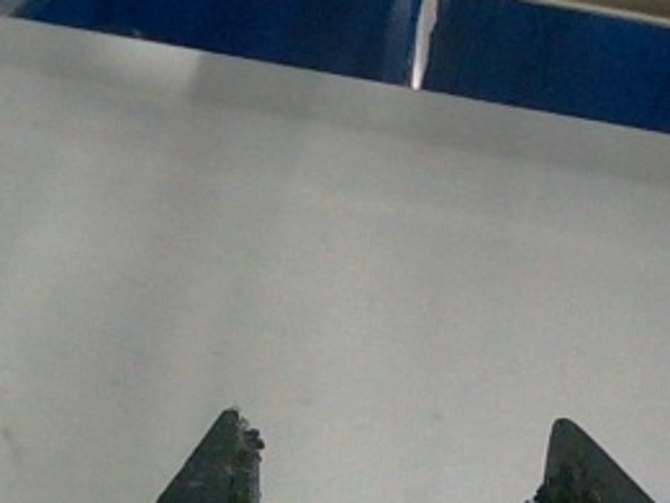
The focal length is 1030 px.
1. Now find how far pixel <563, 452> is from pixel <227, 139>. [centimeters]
34.1 centimetres
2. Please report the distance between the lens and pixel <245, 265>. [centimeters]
38.5 centimetres
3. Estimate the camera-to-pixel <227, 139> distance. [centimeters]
43.0 centimetres
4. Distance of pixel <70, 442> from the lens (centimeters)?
32.5 centimetres
